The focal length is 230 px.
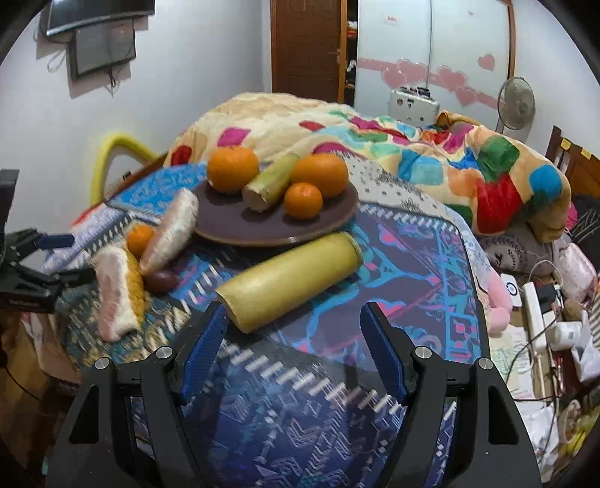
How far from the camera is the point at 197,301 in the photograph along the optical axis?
0.532ft

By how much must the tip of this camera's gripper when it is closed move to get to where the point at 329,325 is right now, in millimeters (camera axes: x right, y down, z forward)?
(23, 15, 21)

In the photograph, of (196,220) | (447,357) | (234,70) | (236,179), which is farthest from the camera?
(234,70)

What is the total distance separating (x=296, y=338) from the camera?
142mm

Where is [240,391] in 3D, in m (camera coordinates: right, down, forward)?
(-0.030, 0.082, 0.113)

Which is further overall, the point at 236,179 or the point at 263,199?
the point at 236,179

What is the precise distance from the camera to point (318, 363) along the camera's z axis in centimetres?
13.0

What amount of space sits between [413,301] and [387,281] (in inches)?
1.11

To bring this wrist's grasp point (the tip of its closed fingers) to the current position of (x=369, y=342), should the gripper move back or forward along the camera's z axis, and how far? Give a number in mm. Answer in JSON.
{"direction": "back", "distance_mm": 29}

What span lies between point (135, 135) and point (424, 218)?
1.498 meters

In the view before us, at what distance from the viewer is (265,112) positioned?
68.3 cm

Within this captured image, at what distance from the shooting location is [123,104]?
84.8 centimetres

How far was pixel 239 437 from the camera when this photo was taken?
9.2 cm

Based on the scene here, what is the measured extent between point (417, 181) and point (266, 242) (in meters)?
0.435

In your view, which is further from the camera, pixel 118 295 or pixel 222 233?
pixel 222 233

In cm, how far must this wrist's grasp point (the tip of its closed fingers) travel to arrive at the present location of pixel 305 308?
3.3

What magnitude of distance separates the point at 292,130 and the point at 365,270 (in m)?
0.502

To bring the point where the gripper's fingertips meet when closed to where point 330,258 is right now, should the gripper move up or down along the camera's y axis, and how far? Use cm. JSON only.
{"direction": "up", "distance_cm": 3.0}

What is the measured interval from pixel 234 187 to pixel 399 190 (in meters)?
0.207

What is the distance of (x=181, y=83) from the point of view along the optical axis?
118.8 cm

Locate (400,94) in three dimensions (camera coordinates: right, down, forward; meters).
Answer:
(0.747, -1.078, 1.234)

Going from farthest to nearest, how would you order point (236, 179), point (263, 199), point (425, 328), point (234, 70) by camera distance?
1. point (234, 70)
2. point (236, 179)
3. point (263, 199)
4. point (425, 328)

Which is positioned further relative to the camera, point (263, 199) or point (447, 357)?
point (263, 199)

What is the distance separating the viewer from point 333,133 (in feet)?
1.663

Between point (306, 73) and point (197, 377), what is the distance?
110.23 inches

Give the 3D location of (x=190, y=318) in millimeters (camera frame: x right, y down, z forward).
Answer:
(-74, 50, 150)

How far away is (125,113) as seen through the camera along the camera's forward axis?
2.917 ft
